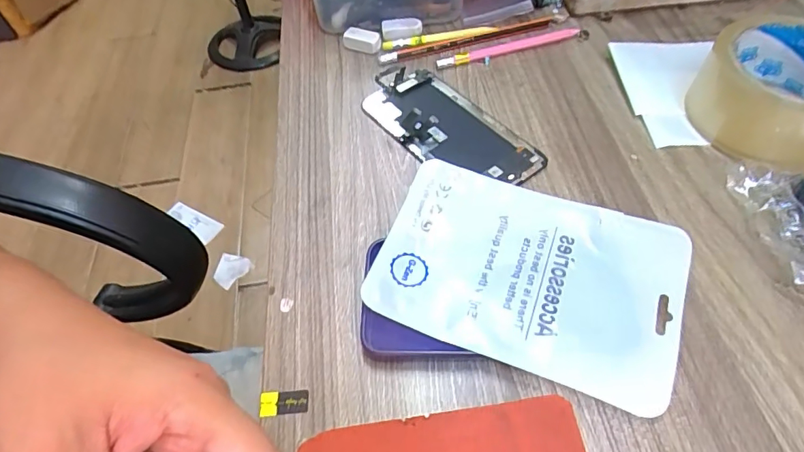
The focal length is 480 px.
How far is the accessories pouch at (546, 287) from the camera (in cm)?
26.3
